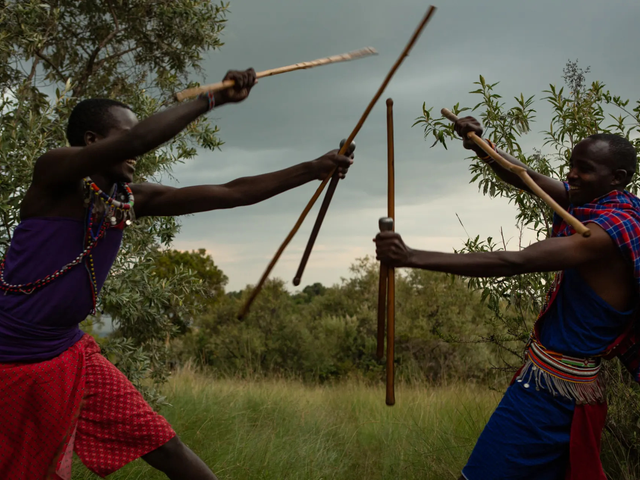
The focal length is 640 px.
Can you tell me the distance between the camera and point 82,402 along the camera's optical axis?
8.94 feet

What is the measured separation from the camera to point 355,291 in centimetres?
1458

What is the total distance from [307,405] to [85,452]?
3.97 metres

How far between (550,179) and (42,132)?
3.57 m

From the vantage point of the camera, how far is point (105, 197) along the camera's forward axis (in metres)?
2.54

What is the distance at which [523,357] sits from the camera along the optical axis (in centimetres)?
430

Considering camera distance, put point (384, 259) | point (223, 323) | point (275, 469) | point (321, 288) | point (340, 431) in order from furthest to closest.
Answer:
point (321, 288), point (223, 323), point (340, 431), point (275, 469), point (384, 259)

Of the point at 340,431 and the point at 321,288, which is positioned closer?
the point at 340,431

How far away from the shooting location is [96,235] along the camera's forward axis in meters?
2.56

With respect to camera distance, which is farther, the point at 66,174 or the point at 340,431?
the point at 340,431

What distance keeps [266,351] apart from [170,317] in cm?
744

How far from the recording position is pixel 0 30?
514cm

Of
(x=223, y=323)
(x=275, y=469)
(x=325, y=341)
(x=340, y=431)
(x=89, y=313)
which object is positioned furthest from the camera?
(x=223, y=323)

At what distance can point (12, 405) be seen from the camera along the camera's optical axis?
100 inches

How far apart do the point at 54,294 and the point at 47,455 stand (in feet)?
2.29

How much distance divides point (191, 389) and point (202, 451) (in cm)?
200

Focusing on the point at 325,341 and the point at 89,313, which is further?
the point at 325,341

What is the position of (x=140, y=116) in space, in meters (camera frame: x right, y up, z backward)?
(-1.48, 1.02, -5.24)

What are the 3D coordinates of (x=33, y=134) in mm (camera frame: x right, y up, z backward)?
(-1963, 722, -4370)

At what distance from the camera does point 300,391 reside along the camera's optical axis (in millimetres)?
7371

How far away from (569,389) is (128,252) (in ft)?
11.4

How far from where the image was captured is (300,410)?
616cm

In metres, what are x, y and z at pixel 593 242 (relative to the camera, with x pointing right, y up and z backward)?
(1.03, -0.01, -2.41)
